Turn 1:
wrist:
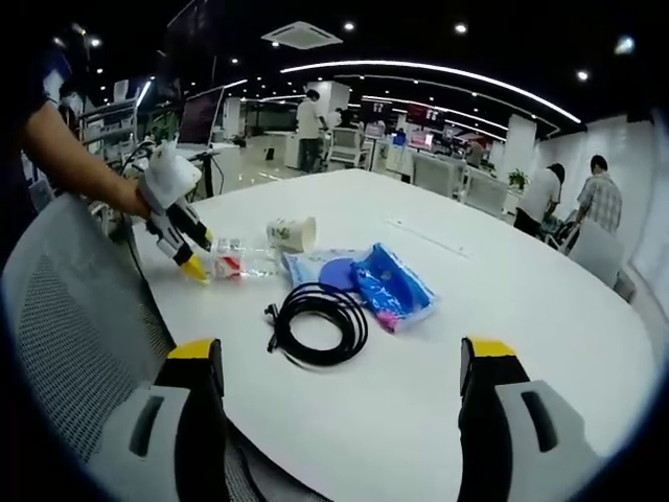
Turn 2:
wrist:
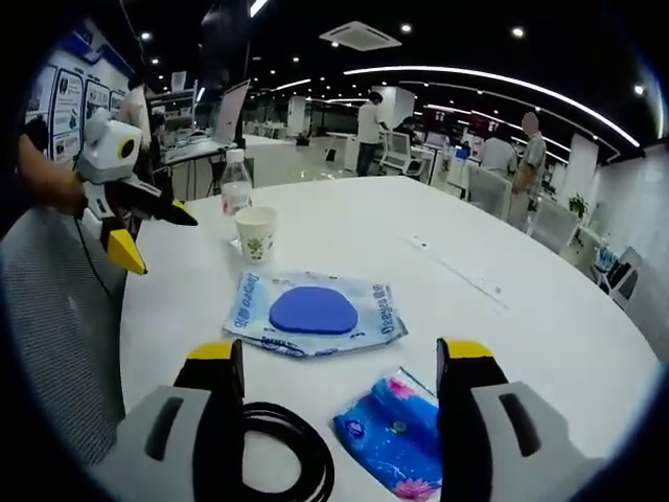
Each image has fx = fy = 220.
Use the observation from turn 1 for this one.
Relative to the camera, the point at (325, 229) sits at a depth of 53.4 cm.
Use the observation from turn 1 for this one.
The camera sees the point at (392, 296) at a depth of 32.3 cm.
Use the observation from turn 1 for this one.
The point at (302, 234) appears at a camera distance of 39.4 cm.
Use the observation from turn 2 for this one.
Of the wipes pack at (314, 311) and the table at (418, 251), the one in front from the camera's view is the wipes pack.
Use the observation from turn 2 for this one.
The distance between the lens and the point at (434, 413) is 14.6 cm.
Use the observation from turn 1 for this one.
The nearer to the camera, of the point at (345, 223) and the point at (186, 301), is the point at (186, 301).
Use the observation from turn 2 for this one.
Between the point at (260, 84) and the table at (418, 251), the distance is 641.8 cm.
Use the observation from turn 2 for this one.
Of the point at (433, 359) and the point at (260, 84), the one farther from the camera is the point at (260, 84).
